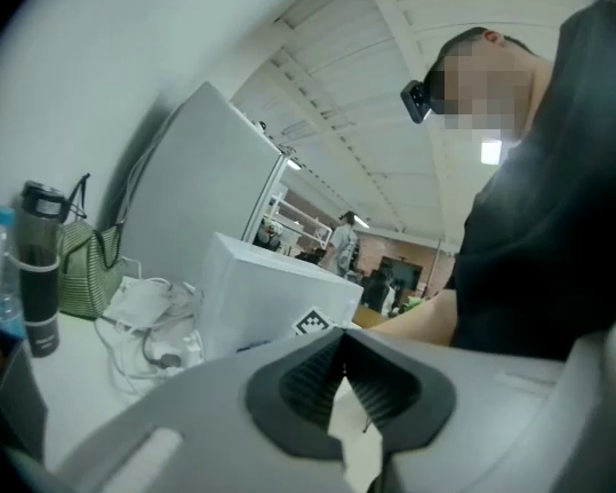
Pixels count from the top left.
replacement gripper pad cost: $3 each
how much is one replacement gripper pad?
$3

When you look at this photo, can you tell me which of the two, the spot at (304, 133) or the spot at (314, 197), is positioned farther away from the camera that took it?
the spot at (314, 197)

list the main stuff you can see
gripper, people, bottles, green bag, white cables, white box, ceiling lights

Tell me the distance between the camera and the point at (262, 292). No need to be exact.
roughly 0.4 m

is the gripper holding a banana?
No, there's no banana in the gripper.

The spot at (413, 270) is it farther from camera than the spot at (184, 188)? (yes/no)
yes

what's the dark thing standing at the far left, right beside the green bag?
It's a dark bottle or tumbler with a lid.

